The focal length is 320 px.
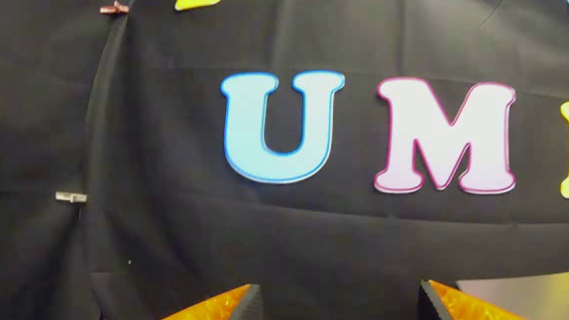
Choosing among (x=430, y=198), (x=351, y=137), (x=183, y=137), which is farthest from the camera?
(x=183, y=137)

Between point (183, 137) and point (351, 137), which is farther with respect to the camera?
point (183, 137)

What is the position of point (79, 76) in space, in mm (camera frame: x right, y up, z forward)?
(-713, 308, 913)

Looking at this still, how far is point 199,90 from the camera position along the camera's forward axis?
2.950 feet

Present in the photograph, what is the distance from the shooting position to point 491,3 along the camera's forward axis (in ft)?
2.336

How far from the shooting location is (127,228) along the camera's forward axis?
3.007ft

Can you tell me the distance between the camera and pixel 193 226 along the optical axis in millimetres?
847

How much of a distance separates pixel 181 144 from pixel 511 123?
88.9cm

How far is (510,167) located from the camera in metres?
0.668

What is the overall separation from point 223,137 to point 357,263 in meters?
0.500

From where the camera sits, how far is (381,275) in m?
0.709

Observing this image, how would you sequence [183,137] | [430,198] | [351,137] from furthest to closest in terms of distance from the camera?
[183,137] → [351,137] → [430,198]

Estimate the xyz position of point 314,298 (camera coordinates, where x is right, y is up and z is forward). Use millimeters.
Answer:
(62, -397, 742)

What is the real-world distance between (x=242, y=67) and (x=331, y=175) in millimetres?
425

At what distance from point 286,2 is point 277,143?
49.4 centimetres

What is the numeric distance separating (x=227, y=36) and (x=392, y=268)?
34.08 inches

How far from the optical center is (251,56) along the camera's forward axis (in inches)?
34.47

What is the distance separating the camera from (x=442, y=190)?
70.6 centimetres

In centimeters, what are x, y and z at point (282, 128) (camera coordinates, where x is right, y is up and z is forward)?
(-0.8, 9.2, 82.2)

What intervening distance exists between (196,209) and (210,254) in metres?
0.141

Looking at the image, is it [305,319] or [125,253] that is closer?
[305,319]

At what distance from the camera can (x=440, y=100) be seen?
73.5cm
